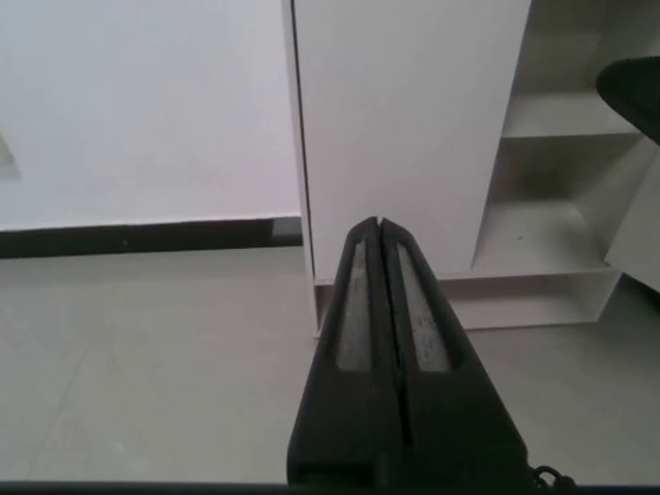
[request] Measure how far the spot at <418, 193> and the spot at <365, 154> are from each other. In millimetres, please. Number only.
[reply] 89
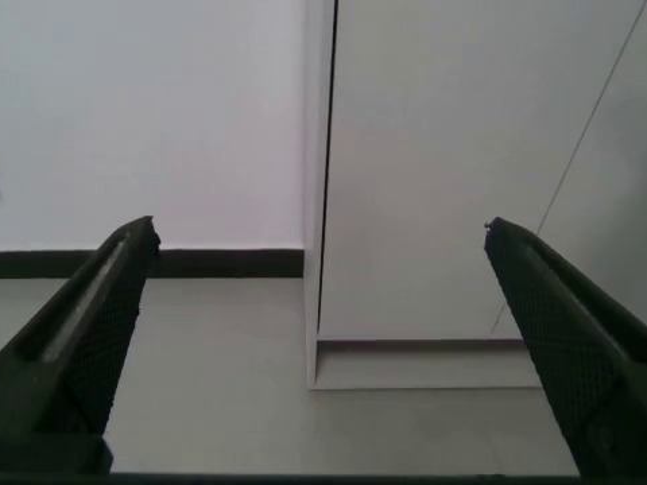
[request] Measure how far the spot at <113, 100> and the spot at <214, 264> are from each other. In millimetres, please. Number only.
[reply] 317
